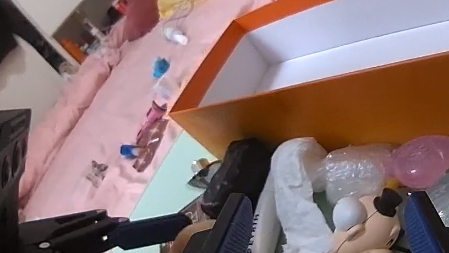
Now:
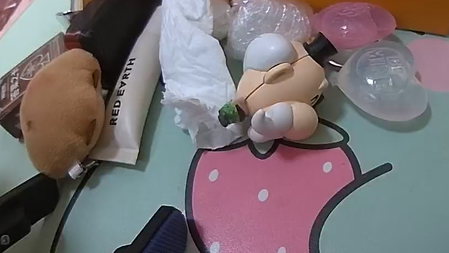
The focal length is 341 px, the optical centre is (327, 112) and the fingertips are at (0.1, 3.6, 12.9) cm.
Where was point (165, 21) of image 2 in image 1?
[275, 188]
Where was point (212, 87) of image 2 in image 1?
[319, 237]
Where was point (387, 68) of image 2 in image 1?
out of view
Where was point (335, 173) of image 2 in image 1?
out of view
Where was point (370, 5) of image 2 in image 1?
[437, 138]
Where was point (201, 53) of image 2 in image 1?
[305, 214]
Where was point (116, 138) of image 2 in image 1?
out of view
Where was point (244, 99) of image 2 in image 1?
[336, 251]
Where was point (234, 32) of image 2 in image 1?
[328, 188]
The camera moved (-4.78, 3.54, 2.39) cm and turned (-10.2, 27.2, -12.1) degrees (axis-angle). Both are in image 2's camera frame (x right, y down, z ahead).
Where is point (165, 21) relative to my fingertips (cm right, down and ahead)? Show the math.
Same point in image 1: (275, 188)
Lens distortion: too large to triangulate
Depth by eye ≈ 13.3 cm
Right of the camera ≈ -7.1 cm
Down from the camera ≈ -3.9 cm
Offset = (right, down, depth) - fingertips = (-7.1, -3.9, 13.3) - (0.1, 3.6, 12.9) = (-7.2, -7.5, 0.4) cm
Would closing now pinch that exact spot? no
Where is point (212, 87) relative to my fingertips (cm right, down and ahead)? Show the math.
Same point in image 1: (319, 237)
Lens distortion: small
Corrected for the turn = (319, 237) rotated by (10.2, -27.2, 12.1) degrees = (123, 161)
Shift in x = 123 - 212 = -89 px
Pixels from centre = 123 - 327 = -204 px
Depth = (focal length · move right - pixels from centre · move ahead) / shift = (341 · (-4.78) - (-204) · 2.39) / (-89) = (-1629.98 - (-487.56)) / (-89) = -1142.42 / (-89) = 12.8 cm
Right of the camera ≈ -4.5 cm
Down from the camera ≈ -1.0 cm
Offset = (right, down, depth) - fingertips = (-4.5, -1.0, 12.8) - (0.1, 3.6, 12.9) = (-4.6, -4.6, -0.1) cm
Would closing now pinch that exact spot? no
